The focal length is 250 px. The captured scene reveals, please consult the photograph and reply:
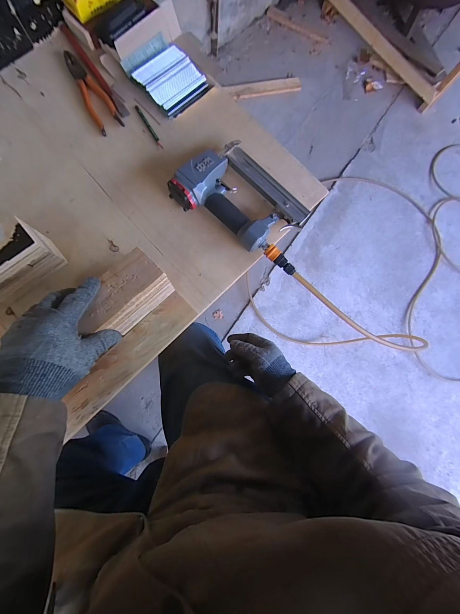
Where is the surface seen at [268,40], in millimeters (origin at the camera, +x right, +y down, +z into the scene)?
(188, -1315, 1230)

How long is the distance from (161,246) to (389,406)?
1112 mm

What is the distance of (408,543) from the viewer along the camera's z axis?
0.180 m

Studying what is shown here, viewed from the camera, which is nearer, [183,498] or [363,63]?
[183,498]

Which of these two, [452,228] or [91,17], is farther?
[452,228]

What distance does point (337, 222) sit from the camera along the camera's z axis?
114.0 cm

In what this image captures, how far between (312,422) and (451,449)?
1076mm

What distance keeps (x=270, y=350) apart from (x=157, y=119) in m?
0.511

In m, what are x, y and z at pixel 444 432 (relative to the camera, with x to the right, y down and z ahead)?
(0.893, 0.522, 1.036)

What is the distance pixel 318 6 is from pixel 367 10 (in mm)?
265

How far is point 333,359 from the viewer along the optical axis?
1.070 m

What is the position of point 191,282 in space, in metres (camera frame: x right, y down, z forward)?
(-0.071, -0.046, 0.466)

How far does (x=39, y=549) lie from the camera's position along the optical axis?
0.237 metres

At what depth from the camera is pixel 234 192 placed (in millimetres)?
499

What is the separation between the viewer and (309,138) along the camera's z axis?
3.940 ft

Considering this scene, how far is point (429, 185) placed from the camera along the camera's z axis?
1.146 metres

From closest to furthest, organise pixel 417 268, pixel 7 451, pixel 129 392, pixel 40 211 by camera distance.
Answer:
1. pixel 7 451
2. pixel 40 211
3. pixel 129 392
4. pixel 417 268

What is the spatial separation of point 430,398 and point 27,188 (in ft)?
4.847

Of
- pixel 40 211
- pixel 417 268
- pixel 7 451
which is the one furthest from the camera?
pixel 417 268

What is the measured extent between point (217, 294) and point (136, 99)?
0.434 m

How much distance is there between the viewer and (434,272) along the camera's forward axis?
3.675 feet

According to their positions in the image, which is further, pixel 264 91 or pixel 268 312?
pixel 264 91

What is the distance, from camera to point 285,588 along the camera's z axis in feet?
0.608
